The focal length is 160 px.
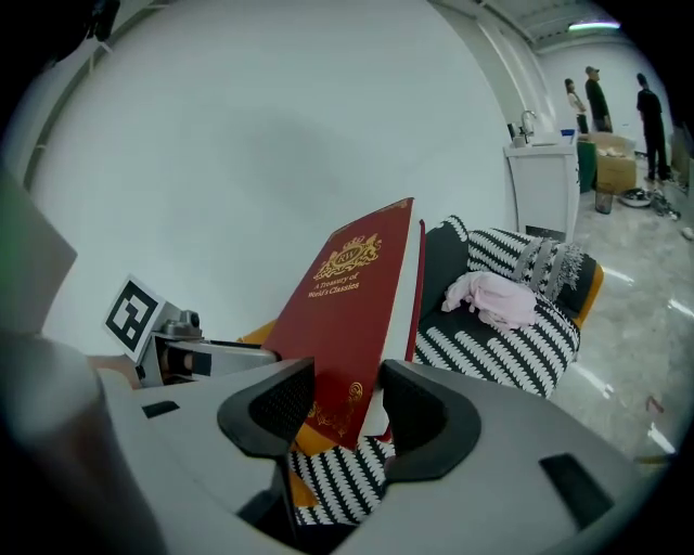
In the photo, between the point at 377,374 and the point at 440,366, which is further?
the point at 440,366

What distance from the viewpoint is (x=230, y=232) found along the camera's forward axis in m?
0.47

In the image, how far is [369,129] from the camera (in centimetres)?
48.3

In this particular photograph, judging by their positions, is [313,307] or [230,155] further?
[230,155]

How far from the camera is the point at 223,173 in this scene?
397 mm

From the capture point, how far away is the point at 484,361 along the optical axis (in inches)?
16.29

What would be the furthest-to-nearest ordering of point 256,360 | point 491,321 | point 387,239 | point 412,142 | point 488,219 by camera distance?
point 488,219 > point 412,142 > point 491,321 > point 387,239 > point 256,360

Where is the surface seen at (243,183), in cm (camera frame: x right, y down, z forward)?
(-34.0, -31.5, 43.0)

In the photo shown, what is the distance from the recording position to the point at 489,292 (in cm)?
50.8

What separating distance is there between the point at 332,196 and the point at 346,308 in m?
0.52

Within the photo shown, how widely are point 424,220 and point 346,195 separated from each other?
37.5cm

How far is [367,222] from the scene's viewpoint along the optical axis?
0.682 feet

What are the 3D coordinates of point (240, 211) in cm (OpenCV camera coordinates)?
(-35.5, -22.7, 45.6)

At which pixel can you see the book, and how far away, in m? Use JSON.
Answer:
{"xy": [348, 305], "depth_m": 0.137}

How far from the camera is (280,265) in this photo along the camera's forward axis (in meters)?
0.56

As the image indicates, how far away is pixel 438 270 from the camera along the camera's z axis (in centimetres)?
67.3

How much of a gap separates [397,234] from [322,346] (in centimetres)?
12.4

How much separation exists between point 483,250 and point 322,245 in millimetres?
694
